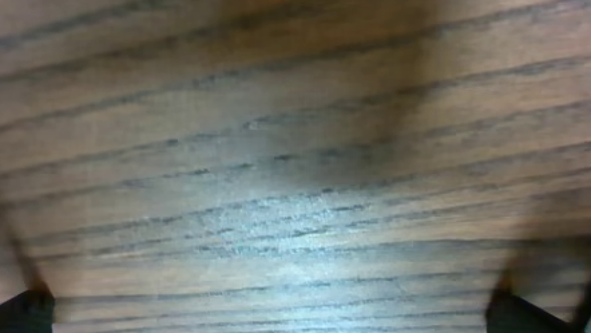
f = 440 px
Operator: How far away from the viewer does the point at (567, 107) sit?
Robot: About 0.073 m
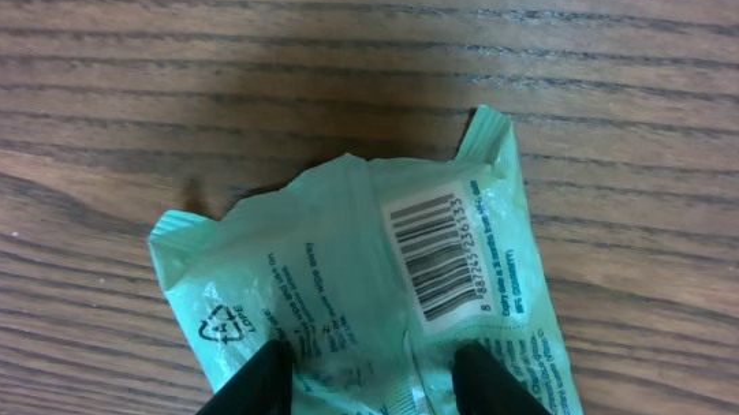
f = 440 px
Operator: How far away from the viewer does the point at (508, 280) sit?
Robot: About 0.091 m
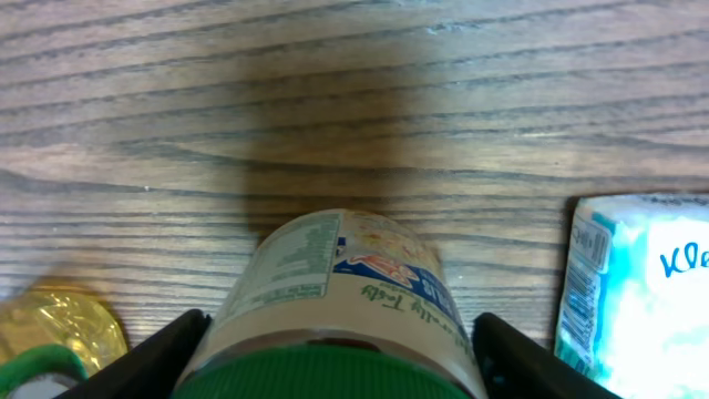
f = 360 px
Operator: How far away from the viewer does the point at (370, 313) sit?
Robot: About 0.068 m
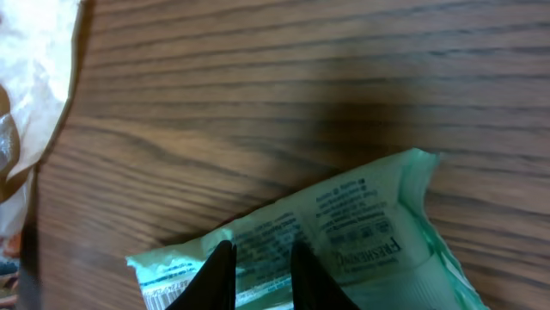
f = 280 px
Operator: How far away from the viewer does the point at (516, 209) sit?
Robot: About 0.087 m
